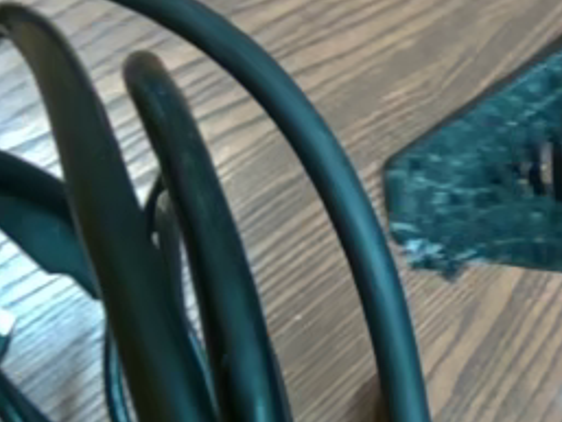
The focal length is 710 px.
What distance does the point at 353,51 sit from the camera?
327 millimetres

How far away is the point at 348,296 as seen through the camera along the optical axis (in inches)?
11.22

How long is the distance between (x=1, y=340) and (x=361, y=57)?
0.20 m

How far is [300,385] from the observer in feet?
0.87

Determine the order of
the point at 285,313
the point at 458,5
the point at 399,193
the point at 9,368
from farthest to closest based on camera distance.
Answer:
the point at 458,5 > the point at 285,313 > the point at 9,368 > the point at 399,193

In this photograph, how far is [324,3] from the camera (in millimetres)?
330

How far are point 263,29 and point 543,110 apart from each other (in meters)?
0.21

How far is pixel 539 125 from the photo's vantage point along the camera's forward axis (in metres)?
0.12

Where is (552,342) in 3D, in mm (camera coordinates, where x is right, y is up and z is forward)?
(125, -60, 318)

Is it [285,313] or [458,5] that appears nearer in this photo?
[285,313]

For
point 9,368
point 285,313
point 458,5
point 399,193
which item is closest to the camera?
point 399,193

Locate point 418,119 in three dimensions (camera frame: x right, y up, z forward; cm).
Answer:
(6.3, 4.2, 32.9)

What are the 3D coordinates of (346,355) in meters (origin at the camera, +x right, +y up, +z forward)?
(0.026, -0.057, 0.276)

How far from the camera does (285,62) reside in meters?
0.31

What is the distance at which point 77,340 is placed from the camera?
0.787ft

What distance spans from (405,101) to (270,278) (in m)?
0.11

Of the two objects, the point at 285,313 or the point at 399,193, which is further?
the point at 285,313

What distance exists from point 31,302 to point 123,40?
10.9 centimetres

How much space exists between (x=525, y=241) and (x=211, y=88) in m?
0.19

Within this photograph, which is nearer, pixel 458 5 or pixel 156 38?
pixel 156 38

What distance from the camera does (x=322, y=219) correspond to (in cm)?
29.2

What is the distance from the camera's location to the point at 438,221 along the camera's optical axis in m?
0.12

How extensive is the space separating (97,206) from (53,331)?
0.19 m
